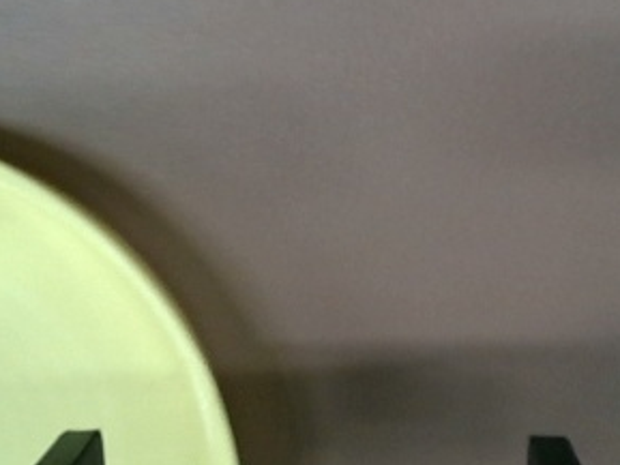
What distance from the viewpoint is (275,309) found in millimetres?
207

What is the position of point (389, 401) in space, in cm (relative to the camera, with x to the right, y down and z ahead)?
(2.0, 4.2, 20.9)

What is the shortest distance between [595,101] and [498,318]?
0.184 ft

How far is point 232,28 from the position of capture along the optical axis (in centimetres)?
18.9

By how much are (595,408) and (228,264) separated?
0.096m

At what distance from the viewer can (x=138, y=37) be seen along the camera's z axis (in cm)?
19.4

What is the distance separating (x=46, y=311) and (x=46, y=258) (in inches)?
0.56

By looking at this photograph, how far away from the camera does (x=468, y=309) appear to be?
0.199 meters

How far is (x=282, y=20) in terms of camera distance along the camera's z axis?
18.7cm

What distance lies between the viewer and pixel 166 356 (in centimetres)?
20.8

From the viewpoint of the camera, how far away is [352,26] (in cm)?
18.4

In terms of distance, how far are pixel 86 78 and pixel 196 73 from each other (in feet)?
0.088

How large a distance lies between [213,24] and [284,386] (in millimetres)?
90

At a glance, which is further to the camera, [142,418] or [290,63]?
[142,418]

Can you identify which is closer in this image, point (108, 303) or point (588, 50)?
point (588, 50)

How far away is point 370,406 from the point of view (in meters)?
0.210

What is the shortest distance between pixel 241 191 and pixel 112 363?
0.179 ft

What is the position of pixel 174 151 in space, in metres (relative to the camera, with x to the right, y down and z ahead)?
(-0.032, -0.020, 0.200)

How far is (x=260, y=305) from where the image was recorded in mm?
207

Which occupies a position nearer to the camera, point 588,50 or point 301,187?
point 588,50

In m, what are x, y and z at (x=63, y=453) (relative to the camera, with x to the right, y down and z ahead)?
(-0.042, 0.037, 0.148)
